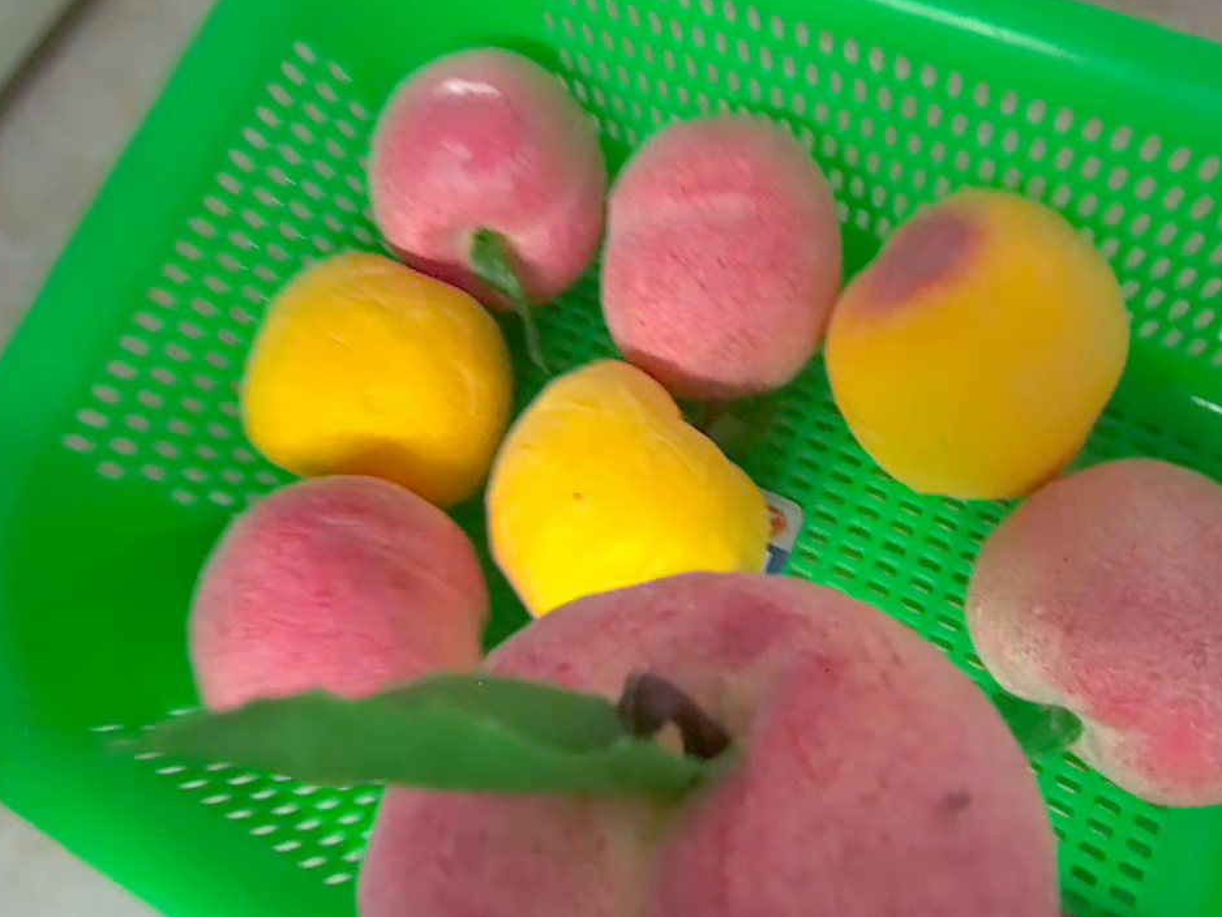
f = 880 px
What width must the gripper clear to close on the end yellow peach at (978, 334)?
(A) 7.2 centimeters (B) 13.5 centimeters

(A)

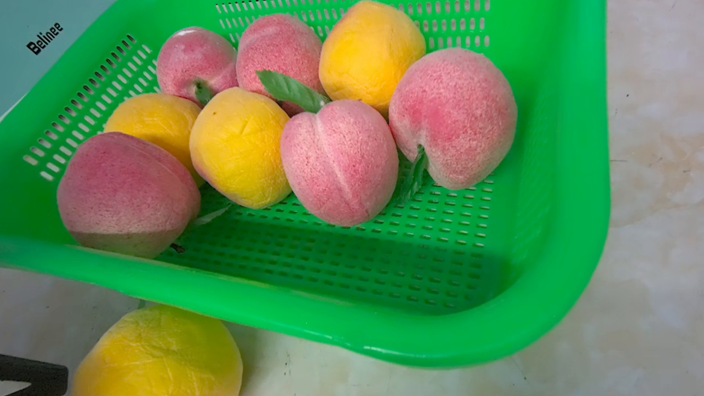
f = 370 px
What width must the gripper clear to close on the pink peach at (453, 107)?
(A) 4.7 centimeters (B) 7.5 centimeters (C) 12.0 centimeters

(B)

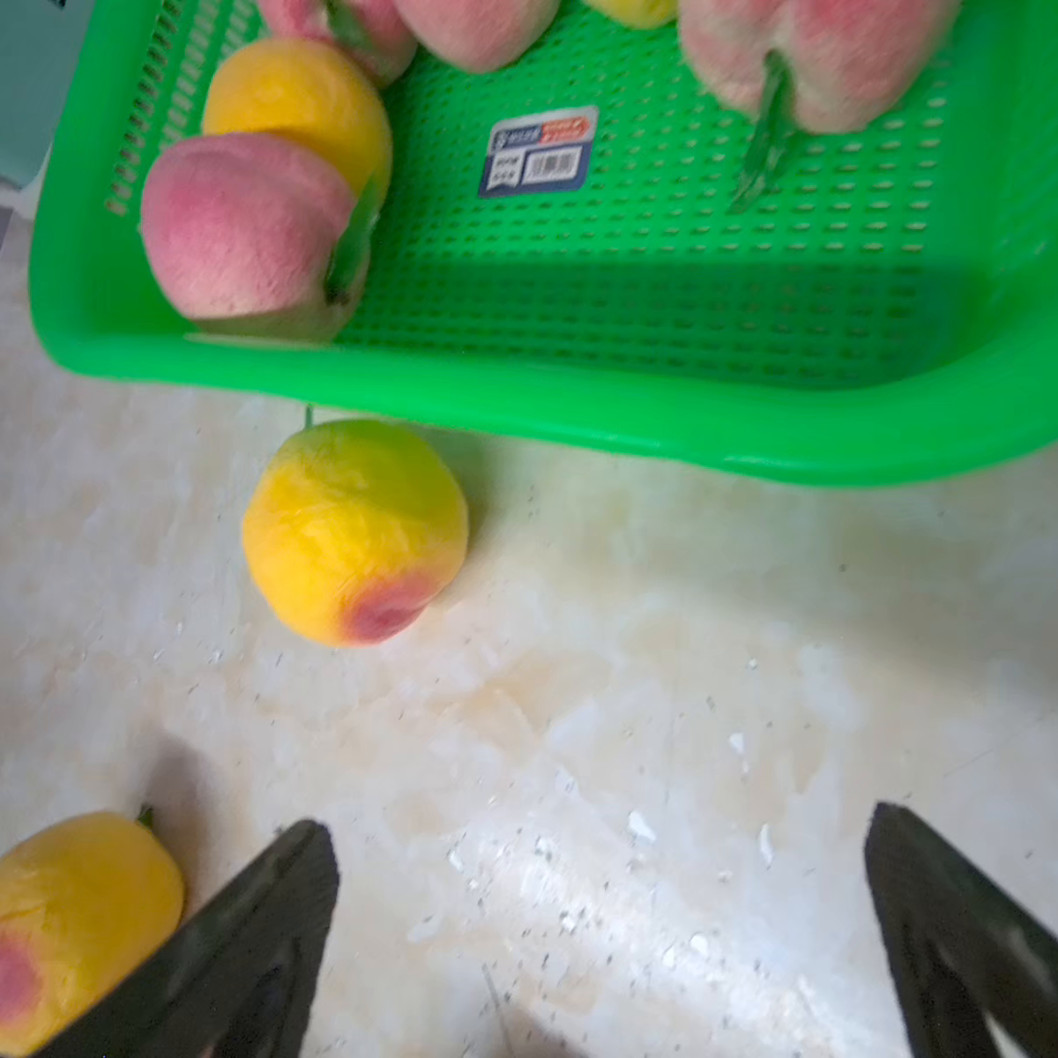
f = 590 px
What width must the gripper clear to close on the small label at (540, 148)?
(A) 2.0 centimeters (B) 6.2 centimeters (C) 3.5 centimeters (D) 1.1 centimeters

(C)

